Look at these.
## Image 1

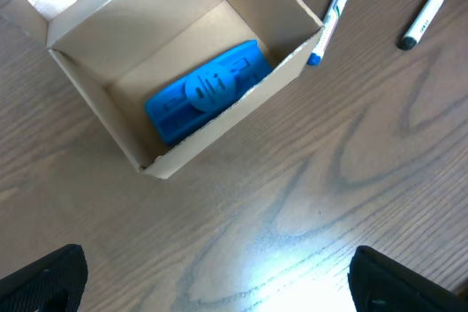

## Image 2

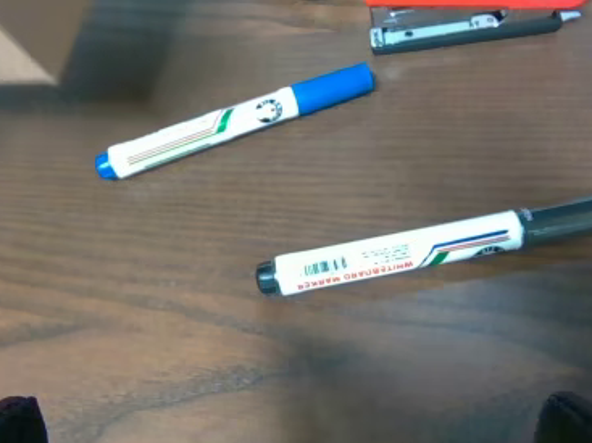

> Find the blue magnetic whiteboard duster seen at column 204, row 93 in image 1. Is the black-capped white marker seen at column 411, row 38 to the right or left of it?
right
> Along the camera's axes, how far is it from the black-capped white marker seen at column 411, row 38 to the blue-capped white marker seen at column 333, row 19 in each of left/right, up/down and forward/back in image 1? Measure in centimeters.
8.3 left, 2.5 up and 0.8 forward
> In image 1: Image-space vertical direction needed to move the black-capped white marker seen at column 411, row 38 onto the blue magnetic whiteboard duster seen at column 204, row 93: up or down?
down
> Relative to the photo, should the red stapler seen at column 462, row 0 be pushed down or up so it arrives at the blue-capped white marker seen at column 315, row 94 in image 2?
down
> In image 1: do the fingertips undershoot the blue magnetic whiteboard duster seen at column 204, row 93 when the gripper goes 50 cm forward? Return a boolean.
False
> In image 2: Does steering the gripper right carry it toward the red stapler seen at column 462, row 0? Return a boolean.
True
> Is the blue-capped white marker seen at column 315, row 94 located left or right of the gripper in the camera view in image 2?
right
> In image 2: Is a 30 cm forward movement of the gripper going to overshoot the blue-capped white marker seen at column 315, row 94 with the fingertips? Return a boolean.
True
